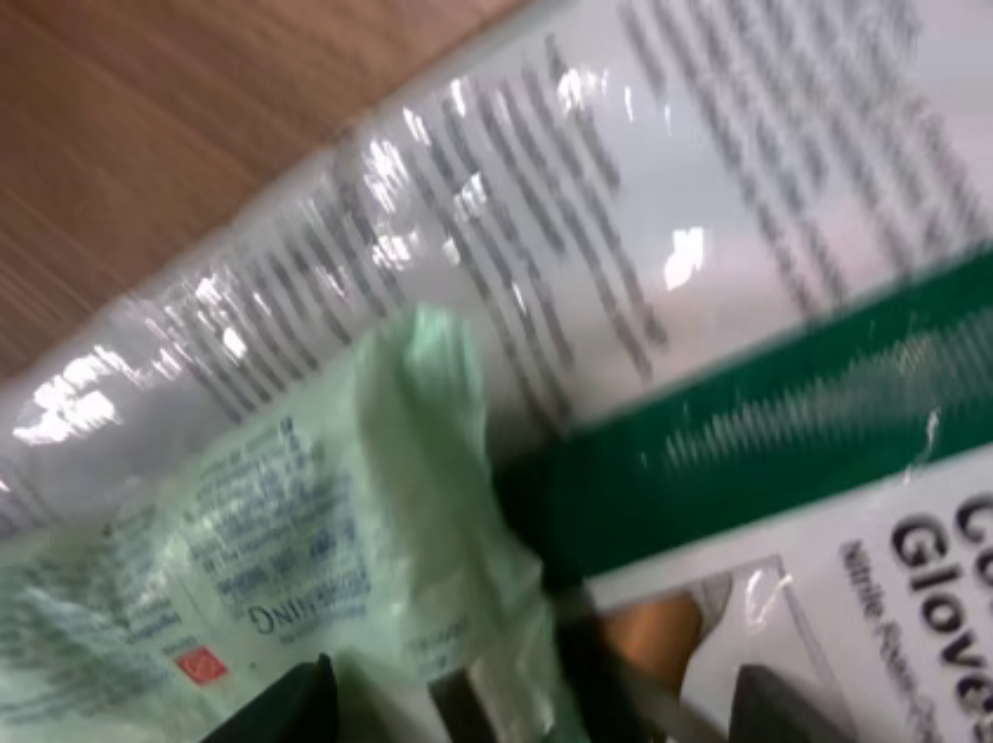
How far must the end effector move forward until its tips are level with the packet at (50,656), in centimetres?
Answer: 1.9 cm
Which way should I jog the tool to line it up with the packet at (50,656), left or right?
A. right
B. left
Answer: B.
